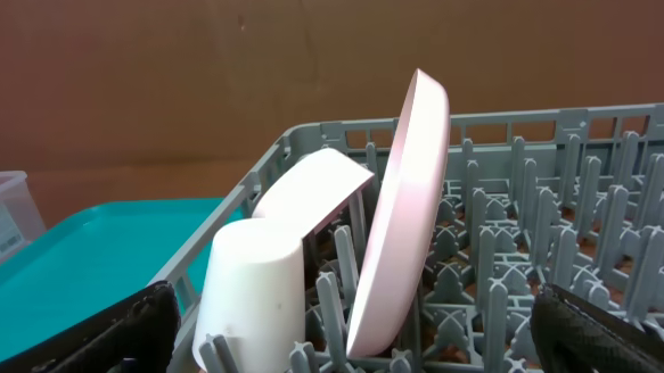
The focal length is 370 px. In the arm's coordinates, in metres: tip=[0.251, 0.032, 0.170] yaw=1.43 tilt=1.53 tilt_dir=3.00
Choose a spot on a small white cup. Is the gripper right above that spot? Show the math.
Small white cup: at (254, 293)
Spot straight below the gripper: below the image
Offset right in the image ≈ -0.070 m
Offset up in the image ≈ 0.092 m
Image right, in the arm's axes = (cos(yaw), sin(yaw)) = (cos(1.43), sin(1.43)) = (0.140, 0.990)
Image up, in the arm's axes = (-sin(yaw), cos(yaw)) = (-0.990, 0.140)
Move = offset right * image right + offset up * image up = -0.070 * (0.140, 0.990) + 0.092 * (-0.990, 0.140) = (-0.101, -0.056) m
Goal = tip + move = (0.251, 0.032) + (-0.101, -0.056) = (0.150, -0.024) m
Distance to move = sqrt((-0.101)^2 + (-0.056)^2) = 0.115 m
Lined up (within 0.02 m)? 0.115 >= 0.02, so no
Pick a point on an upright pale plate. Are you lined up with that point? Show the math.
Upright pale plate: at (408, 214)
Spot straight below the gripper: below the image
Offset right in the image ≈ 0.021 m
Offset up in the image ≈ 0.063 m
Image right, in the arm's axes = (cos(yaw), sin(yaw)) = (cos(1.43), sin(1.43)) = (0.140, 0.990)
Image up, in the arm's axes = (-sin(yaw), cos(yaw)) = (-0.990, 0.140)
Move = offset right * image right + offset up * image up = 0.021 * (0.140, 0.990) + 0.063 * (-0.990, 0.140) = (-0.059, 0.030) m
Goal = tip + move = (0.251, 0.032) + (-0.059, 0.030) = (0.192, 0.062) m
Distance to move = sqrt((-0.059)^2 + 0.030^2) = 0.066 m
Lined up (within 0.02 m)? 0.066 >= 0.02, so no
